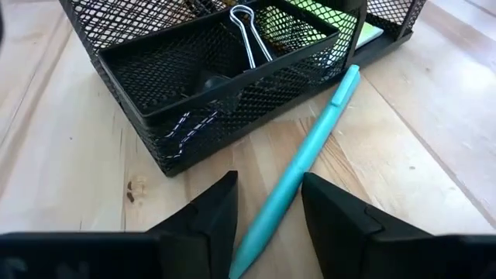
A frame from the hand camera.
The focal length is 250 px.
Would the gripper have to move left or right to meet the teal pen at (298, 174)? Right.
